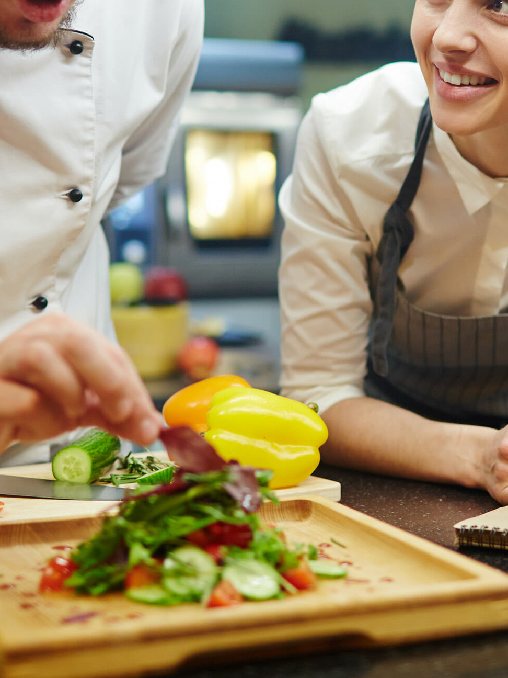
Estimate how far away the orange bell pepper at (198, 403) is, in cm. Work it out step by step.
Edge pixels: (166, 423), (249, 385)
Actual span ≈ 12.7 cm
Span in the image = √((249 − 166)² + (423 − 385)²) = 91 px
Focal length ≈ 920 px
Depth = focal length × actual span / span in the image = 920 × 12.7 / 91 = 128.4 cm
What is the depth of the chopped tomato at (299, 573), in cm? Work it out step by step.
Edge pixels: (295, 566), (311, 589)
Actual span ≈ 2.2 cm
Span in the image = √((311 − 295)² + (589 − 566)²) = 28 px
Depth = focal length × actual span / span in the image = 920 × 2.2 / 28 = 72.3 cm
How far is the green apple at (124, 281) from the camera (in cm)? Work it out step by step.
Edge pixels: (126, 262), (126, 305)
Actual span ≈ 13.7 cm
Span in the image = 305 − 262 = 43 px
Depth = focal length × actual span / span in the image = 920 × 13.7 / 43 = 293.1 cm
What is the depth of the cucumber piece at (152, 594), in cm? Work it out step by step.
Edge pixels: (125, 595), (178, 599)
Actual span ≈ 3.9 cm
Span in the image = √((178 − 125)² + (599 − 595)²) = 53 px
Depth = focal length × actual span / span in the image = 920 × 3.9 / 53 = 67.7 cm
